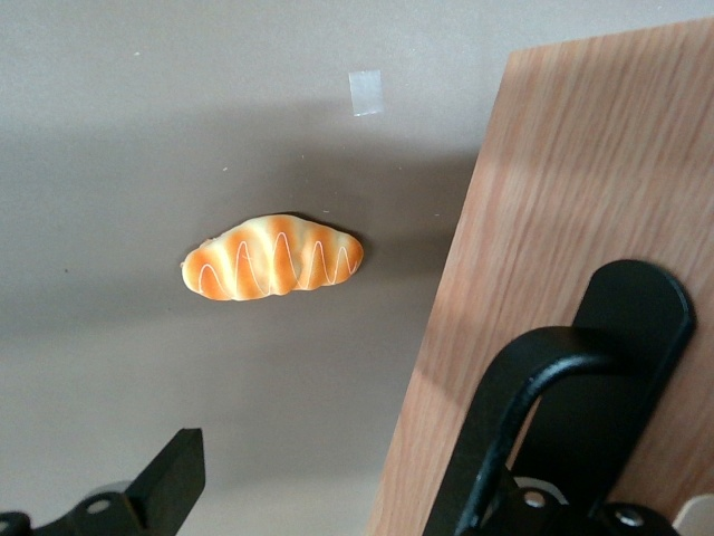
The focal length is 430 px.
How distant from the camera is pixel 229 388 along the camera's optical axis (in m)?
0.385

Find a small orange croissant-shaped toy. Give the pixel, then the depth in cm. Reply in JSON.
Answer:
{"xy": [273, 257], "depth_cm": 31.5}

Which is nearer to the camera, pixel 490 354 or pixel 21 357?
pixel 490 354

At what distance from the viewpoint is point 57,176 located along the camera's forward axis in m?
0.294

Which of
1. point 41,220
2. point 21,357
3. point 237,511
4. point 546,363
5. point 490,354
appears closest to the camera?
point 546,363

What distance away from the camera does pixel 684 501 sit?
10.1cm

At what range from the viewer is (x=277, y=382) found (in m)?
0.395

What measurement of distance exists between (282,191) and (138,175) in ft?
0.334

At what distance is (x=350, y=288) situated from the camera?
0.379 m

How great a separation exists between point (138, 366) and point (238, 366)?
8.0 centimetres

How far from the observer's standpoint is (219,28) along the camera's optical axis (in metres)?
0.286

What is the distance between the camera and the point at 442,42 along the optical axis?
0.325m

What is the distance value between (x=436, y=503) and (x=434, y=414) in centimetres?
5.5

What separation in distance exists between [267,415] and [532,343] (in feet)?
1.111

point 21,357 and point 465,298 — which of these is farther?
point 21,357

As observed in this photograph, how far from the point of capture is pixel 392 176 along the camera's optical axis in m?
0.352

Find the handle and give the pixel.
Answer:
(558,380)

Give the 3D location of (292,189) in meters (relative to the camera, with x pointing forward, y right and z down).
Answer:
(0.336, -0.052, -0.066)

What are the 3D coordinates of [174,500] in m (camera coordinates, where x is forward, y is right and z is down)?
(0.124, -0.054, 0.065)
